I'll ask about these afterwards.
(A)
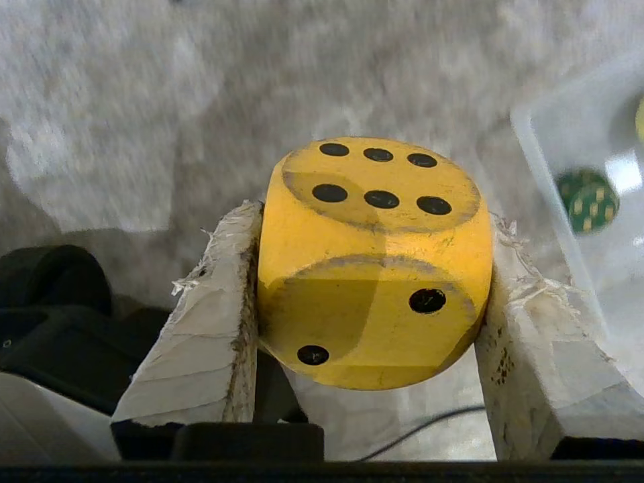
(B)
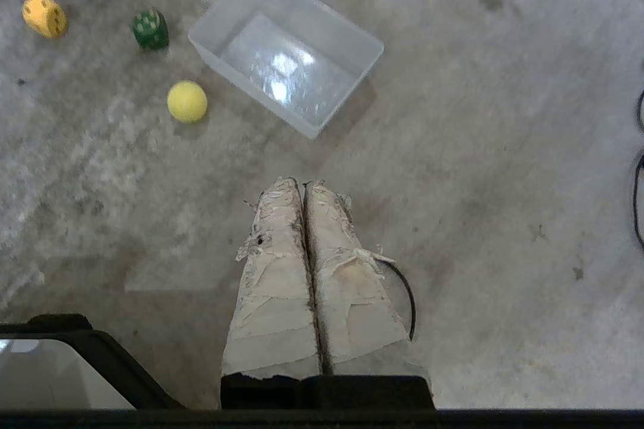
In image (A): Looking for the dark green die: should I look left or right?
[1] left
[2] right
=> 2
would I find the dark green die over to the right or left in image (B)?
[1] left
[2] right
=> 1
